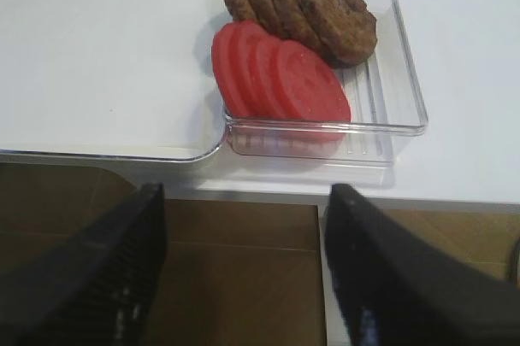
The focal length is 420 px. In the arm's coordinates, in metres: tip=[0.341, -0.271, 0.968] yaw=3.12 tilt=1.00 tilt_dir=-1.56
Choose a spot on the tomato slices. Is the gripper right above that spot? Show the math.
Tomato slices: at (280, 81)
Spot straight below the gripper: (258, 316)
Offset right in the picture ≈ 0.018 m
Offset up in the picture ≈ 0.132 m
Picture right, in the arm's axes = (cos(yaw), sin(yaw)) = (cos(3.12), sin(3.12)) = (-1.000, 0.022)
Picture up, in the arm's axes = (-sin(yaw), cos(yaw)) = (-0.022, -1.000)
Move = offset right × picture right + offset up × picture up = 0.018 × (-1.000, 0.022) + 0.132 × (-0.022, -1.000) = (-0.021, -0.132) m
Goal = tip + move = (0.341, -0.271) + (-0.021, -0.132) = (0.320, -0.403) m
Length of the move = √((-0.021)² + (-0.132)²) = 0.134 m
Lined up (within 0.02 m)? 0.134 ≥ 0.02, so no
